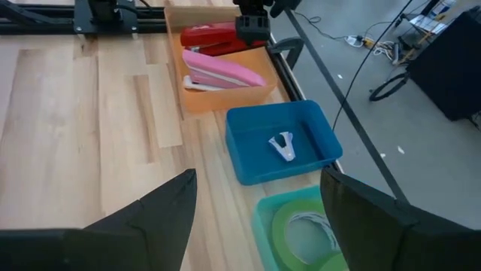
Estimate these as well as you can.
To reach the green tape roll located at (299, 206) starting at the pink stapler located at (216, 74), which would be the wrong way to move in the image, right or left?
left
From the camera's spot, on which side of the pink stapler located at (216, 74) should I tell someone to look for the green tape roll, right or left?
right
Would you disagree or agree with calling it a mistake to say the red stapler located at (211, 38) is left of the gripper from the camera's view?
disagree
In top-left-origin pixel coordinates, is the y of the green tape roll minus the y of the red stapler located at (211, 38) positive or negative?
positive
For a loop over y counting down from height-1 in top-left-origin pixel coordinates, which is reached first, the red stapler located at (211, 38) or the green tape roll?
the green tape roll
